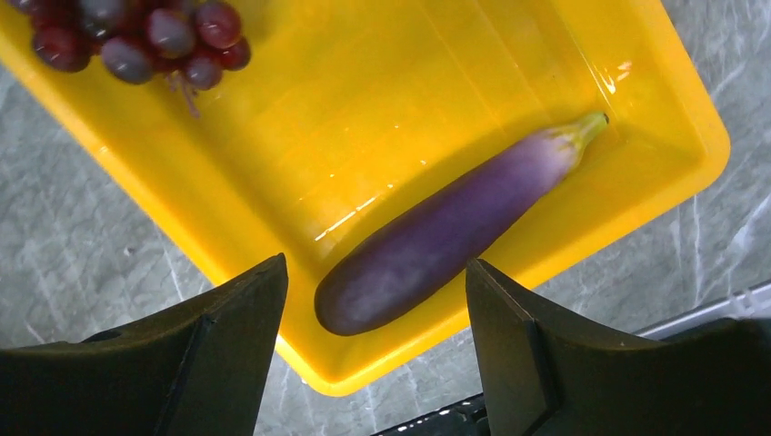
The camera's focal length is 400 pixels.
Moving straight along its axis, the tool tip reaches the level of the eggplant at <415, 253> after 2 inches.
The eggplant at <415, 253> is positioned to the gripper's right.
